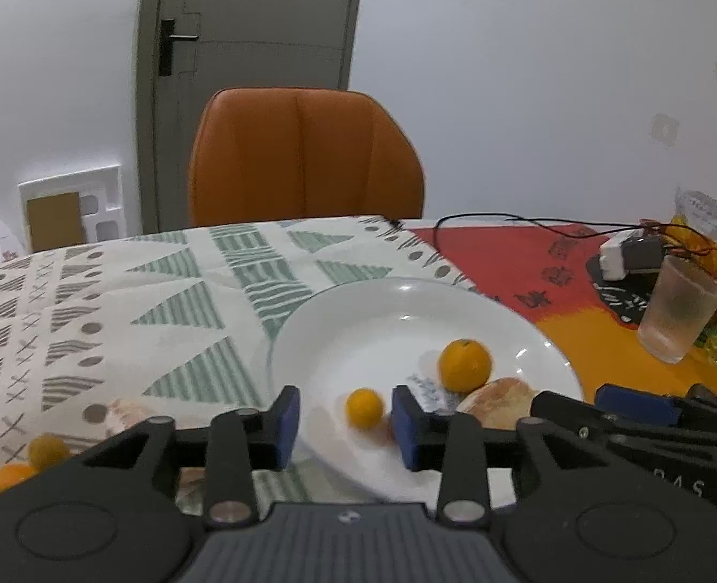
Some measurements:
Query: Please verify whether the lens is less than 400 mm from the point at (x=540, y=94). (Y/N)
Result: N
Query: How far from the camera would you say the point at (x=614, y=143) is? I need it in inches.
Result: 25.8 in
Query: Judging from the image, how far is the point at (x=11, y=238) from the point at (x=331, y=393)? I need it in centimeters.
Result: 157.6 cm
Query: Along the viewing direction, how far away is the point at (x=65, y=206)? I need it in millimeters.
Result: 1223 mm
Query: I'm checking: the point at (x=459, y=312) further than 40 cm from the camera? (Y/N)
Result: N
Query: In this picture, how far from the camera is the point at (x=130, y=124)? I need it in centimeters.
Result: 125.5 cm
